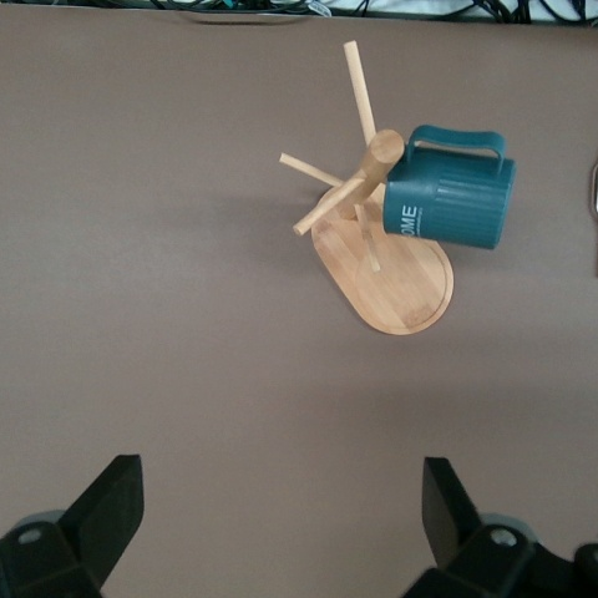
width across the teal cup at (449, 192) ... 3.8 inches
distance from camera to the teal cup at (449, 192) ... 15.2 inches
